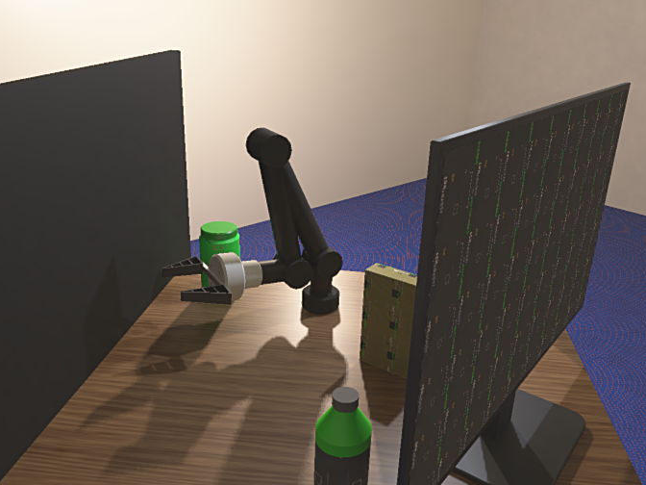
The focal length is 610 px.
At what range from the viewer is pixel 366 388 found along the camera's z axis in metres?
0.935

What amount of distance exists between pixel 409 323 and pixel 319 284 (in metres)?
0.260

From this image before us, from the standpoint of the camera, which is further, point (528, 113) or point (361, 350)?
point (361, 350)

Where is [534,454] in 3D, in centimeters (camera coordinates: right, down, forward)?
(28.1, 28.1, 78.7)

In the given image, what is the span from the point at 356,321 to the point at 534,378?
33.3 cm

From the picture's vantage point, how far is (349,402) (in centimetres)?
66.2

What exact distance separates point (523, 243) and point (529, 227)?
19mm

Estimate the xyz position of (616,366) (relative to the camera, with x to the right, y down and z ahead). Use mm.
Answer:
(1192, 503, 2390)

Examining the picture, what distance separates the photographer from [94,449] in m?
0.802

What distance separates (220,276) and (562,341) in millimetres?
623

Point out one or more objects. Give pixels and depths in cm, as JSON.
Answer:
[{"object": "box", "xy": [387, 319], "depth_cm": 94.7}, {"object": "bottle", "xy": [342, 442], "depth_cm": 66.4}, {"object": "monitor", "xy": [504, 289], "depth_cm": 63.9}]

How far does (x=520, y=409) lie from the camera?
876mm

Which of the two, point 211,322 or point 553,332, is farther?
point 211,322

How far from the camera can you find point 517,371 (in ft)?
2.544

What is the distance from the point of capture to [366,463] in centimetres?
69.0

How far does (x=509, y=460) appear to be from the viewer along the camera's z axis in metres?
0.777

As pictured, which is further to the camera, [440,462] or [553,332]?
[553,332]

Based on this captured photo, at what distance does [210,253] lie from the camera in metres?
1.162
